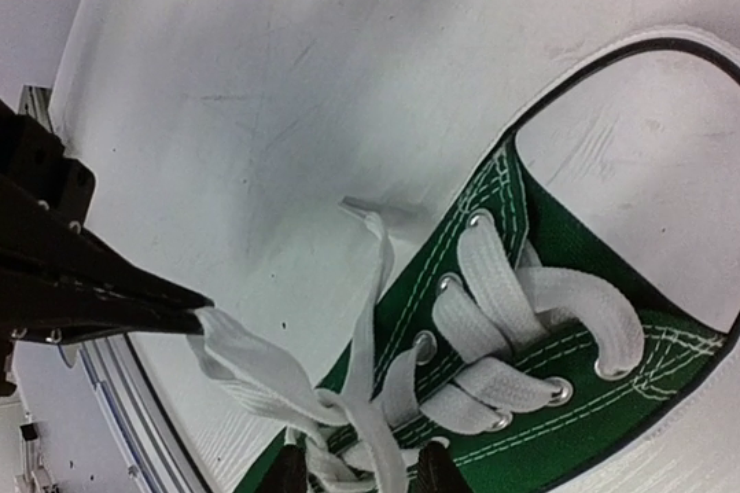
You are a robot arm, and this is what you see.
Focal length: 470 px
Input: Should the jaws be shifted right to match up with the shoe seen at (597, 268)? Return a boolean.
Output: true
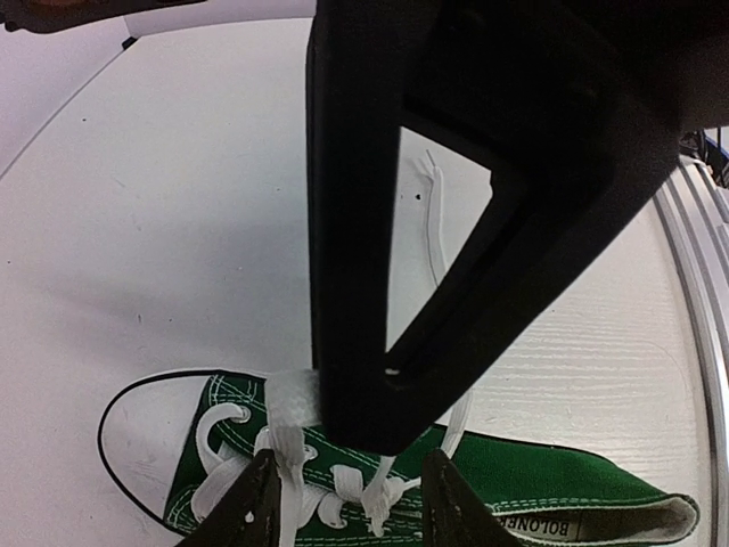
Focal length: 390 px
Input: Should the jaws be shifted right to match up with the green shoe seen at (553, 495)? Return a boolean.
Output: true
